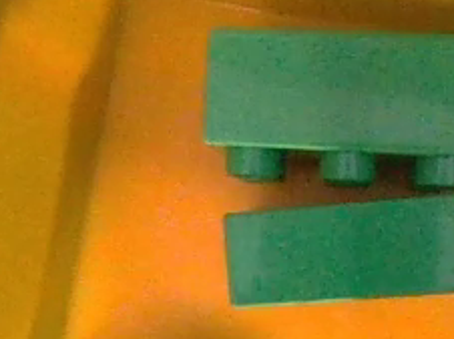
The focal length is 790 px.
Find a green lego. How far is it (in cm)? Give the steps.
Location: (406, 245)
Edge pixels: (355, 203), (363, 297)
Size in the image = sqrt((363 - 355)^2 + (297 - 203)^2) = 94 px
Actual size ≈ 1.5 cm
Distance = focal length * actual size / size in the image = 790 * 1.5 / 94 = 12.6 cm
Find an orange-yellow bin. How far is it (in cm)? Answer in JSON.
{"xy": [1, 269], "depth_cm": 13.3}
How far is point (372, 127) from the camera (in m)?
0.126
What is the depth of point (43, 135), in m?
0.137
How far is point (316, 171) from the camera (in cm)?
15.3
